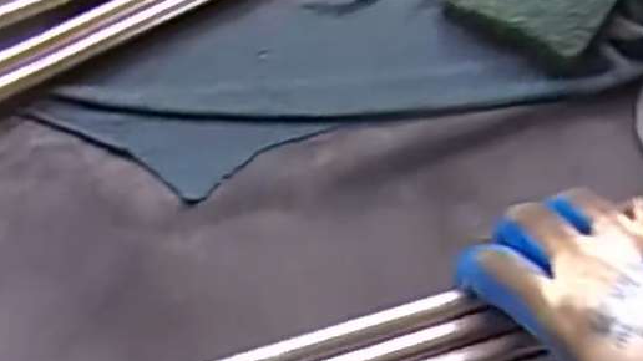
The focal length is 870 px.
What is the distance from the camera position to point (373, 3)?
0.53 metres

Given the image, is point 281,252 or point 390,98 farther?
point 390,98

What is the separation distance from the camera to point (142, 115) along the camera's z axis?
47.1cm

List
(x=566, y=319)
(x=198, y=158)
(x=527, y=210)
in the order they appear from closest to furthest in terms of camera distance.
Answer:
(x=566, y=319) < (x=527, y=210) < (x=198, y=158)

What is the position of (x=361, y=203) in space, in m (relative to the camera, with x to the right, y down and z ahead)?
(0.021, 0.012, 0.464)

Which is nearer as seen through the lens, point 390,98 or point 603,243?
point 603,243

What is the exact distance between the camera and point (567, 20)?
0.50 metres

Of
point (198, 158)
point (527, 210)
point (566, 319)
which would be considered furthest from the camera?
point (198, 158)

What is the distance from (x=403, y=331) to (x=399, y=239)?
5.2 cm

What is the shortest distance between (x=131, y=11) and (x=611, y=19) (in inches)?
10.92

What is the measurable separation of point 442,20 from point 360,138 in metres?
0.09

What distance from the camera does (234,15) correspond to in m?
0.52

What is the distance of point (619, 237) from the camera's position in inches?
15.12

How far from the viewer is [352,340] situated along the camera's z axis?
0.42 meters

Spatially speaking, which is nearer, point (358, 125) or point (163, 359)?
point (163, 359)

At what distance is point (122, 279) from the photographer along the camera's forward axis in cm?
42.8

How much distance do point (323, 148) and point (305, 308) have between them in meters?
0.09

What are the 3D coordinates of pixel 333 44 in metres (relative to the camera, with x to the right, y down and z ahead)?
(0.007, -0.080, 0.511)

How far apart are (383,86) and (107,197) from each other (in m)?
0.17

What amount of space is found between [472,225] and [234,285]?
0.13m

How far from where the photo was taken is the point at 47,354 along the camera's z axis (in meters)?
0.40

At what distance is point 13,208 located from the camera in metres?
0.44

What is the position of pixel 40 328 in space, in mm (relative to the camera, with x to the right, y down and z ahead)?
(-134, 71, 409)
